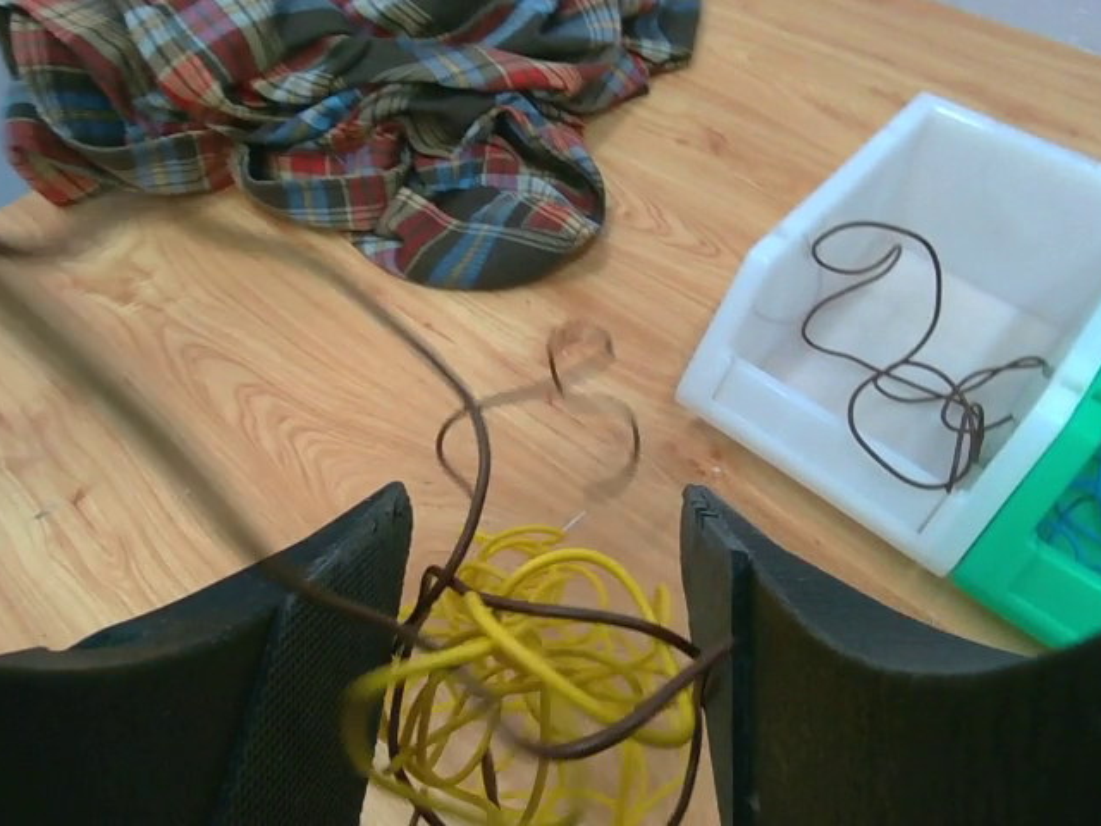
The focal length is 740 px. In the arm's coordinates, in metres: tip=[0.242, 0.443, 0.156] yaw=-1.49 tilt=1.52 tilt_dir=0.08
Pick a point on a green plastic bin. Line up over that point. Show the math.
Green plastic bin: pixel (1021, 572)
Spot straight below the gripper: (570, 704)
Offset right in the picture ≈ 0.150 m
Offset up in the picture ≈ 0.031 m
Picture right, in the arm's axes = (cos(yaw), sin(yaw)) = (cos(-1.49), sin(-1.49)) = (0.081, -0.997)
Picture up, in the arm's axes = (-sin(yaw), cos(yaw)) = (0.997, 0.081)
Move = offset right * picture right + offset up * picture up = 0.150 * (0.081, -0.997) + 0.031 * (0.997, 0.081) = (0.043, -0.147) m
New position = tip + move = (0.242, 0.443) + (0.043, -0.147) = (0.285, 0.296) m
Length of the move = sqrt(0.043^2 + (-0.147)^2) = 0.153 m
Already lined up (within 0.02 m)? 0.153 >= 0.02, so no
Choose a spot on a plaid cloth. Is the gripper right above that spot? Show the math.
Plaid cloth: pixel (387, 112)
Spot straight below the gripper: (570, 704)
Offset right in the picture ≈ -0.093 m
Offset up in the picture ≈ 0.270 m
Picture right, in the arm's axes = (cos(yaw), sin(yaw)) = (cos(-1.49), sin(-1.49)) = (0.081, -0.997)
Picture up, in the arm's axes = (-sin(yaw), cos(yaw)) = (0.997, 0.081)
Move = offset right * picture right + offset up * picture up = -0.093 * (0.081, -0.997) + 0.270 * (0.997, 0.081) = (0.262, 0.115) m
New position = tip + move = (0.242, 0.443) + (0.262, 0.115) = (0.504, 0.558) m
Length of the move = sqrt(0.262^2 + 0.115^2) = 0.286 m
Lined up (within 0.02 m)? 0.286 >= 0.02, so no
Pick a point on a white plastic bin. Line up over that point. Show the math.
White plastic bin: pixel (1051, 231)
Spot straight below the gripper: (570, 704)
Offset right in the picture ≈ 0.213 m
Offset up in the picture ≈ 0.185 m
Picture right, in the arm's axes = (cos(yaw), sin(yaw)) = (cos(-1.49), sin(-1.49)) = (0.081, -0.997)
Picture up, in the arm's axes = (-sin(yaw), cos(yaw)) = (0.997, 0.081)
Move = offset right * picture right + offset up * picture up = 0.213 * (0.081, -0.997) + 0.185 * (0.997, 0.081) = (0.202, -0.197) m
New position = tip + move = (0.242, 0.443) + (0.202, -0.197) = (0.444, 0.246) m
Length of the move = sqrt(0.202^2 + (-0.197)^2) = 0.282 m
Already lined up (within 0.02 m)? 0.282 >= 0.02, so no
